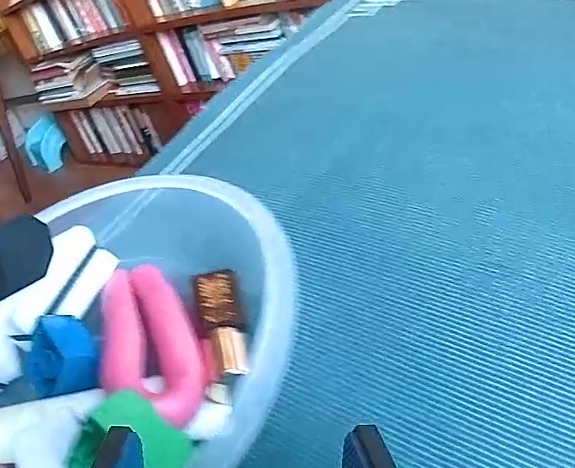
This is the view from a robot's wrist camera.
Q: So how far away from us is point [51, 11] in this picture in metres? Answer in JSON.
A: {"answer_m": 1.774}
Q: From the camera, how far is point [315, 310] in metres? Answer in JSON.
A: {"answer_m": 0.217}
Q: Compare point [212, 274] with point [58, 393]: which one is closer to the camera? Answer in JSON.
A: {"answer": "point [58, 393]"}
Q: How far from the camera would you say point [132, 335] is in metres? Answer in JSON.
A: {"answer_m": 0.187}
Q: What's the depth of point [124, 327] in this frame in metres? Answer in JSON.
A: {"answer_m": 0.189}
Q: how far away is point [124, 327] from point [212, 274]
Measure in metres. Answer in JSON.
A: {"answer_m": 0.041}
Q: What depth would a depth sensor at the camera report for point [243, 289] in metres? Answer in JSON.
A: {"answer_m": 0.206}
